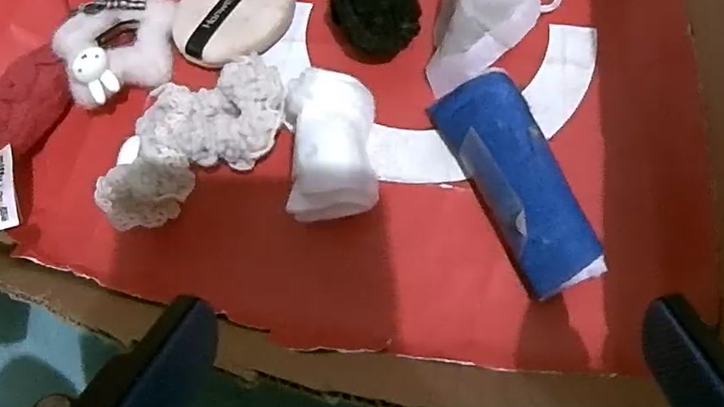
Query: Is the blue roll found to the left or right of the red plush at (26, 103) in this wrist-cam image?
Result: Right.
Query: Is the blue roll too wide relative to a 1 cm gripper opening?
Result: Yes.
